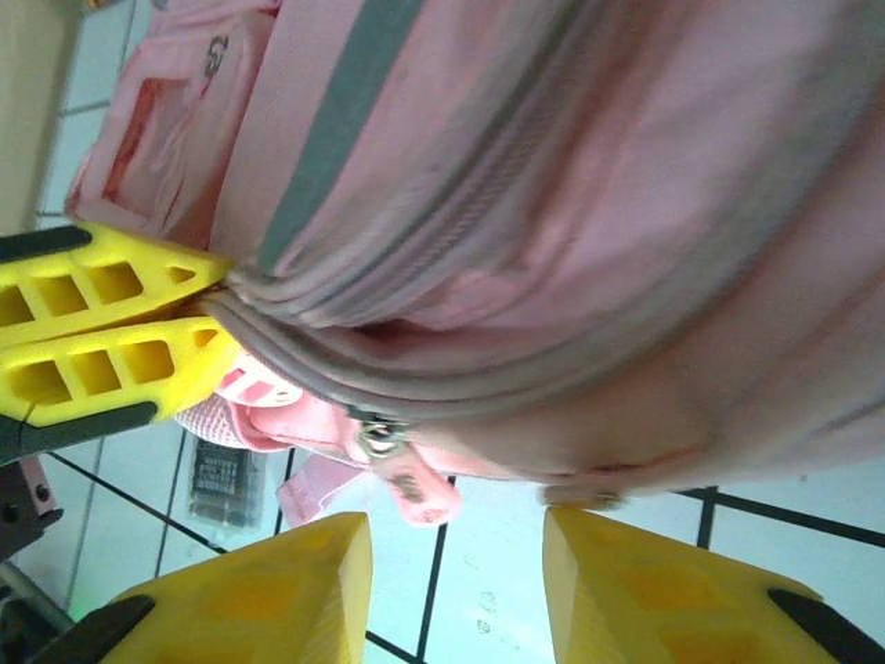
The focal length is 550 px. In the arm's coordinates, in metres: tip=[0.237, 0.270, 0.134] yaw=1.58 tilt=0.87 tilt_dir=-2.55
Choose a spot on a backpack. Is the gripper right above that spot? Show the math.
Backpack: pixel (581, 180)
Where the gripper would land: (642, 497)
Error right in the image ~ 0.028 m, ignoring height (the point only appears left of the landing spot because of the viewpoint)
Error up in the image ~ 0.058 m
Image right, in the arm's axes = (cos(yaw), sin(yaw)) = (cos(1.58), sin(1.58)) = (-0.009, 1.000)
Image up, in the arm's axes = (-sin(yaw), cos(yaw)) = (-1.000, -0.009)
Move = error right * image right + error up * image up = 0.028 * (-0.009, 1.000) + 0.058 * (-1.000, -0.009) = (-0.058, 0.027) m
New position = tip + move = (0.237, 0.270) + (-0.058, 0.027) = (0.179, 0.297) m
Length of the move = sqrt((-0.058)**2 + 0.027**2) = 0.064 m
Lined up (within 0.02 m)? 0.064 >= 0.02, so no
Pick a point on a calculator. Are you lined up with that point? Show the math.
Calculator: pixel (221, 477)
Where the gripper would land: (642, 497)
Error right in the image ~ -0.227 m
Error up in the image ~ 0.007 m
Image right, in the arm's axes = (cos(yaw), sin(yaw)) = (cos(1.58), sin(1.58)) = (-0.009, 1.000)
Image up, in the arm's axes = (-sin(yaw), cos(yaw)) = (-1.000, -0.009)
Move = error right * image right + error up * image up = -0.227 * (-0.009, 1.000) + 0.007 * (-1.000, -0.009) = (-0.005, -0.227) m
New position = tip + move = (0.237, 0.270) + (-0.005, -0.227) = (0.232, 0.043) m
Length of the move = sqrt((-0.005)**2 + (-0.227)**2) = 0.227 m
Lined up (within 0.02 m)? 0.227 >= 0.02, so no
